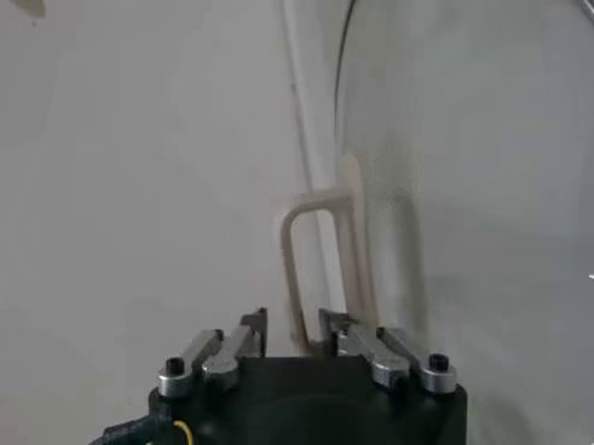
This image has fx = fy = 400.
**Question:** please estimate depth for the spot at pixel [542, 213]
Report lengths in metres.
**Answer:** about 0.117 metres

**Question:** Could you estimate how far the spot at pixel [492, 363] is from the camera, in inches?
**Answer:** about 6.3 inches

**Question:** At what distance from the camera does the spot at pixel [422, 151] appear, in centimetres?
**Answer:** about 18.8 centimetres

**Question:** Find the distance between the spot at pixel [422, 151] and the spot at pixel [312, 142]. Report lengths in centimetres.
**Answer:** about 30.0 centimetres

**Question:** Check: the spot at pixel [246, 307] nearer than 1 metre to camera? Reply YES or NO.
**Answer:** YES

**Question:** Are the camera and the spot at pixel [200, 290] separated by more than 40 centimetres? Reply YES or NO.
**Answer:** YES

